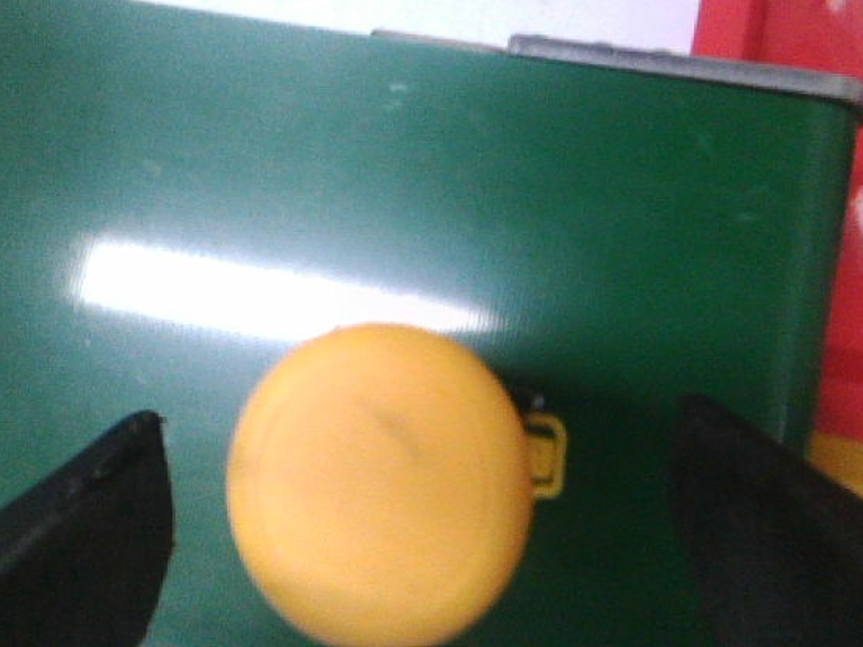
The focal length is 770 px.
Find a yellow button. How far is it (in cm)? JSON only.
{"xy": [381, 489], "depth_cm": 9.6}
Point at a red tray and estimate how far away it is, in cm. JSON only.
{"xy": [788, 0], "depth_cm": 24.1}
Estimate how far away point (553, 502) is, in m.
0.16
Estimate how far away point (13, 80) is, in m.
0.19
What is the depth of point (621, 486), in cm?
16.0
